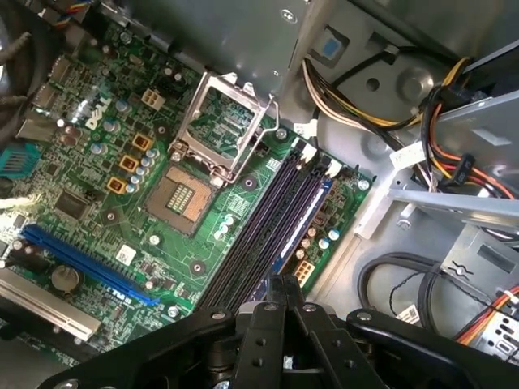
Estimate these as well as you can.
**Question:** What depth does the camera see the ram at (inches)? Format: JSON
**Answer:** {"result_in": 8.7}

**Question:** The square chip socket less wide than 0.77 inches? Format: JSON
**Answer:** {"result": false}

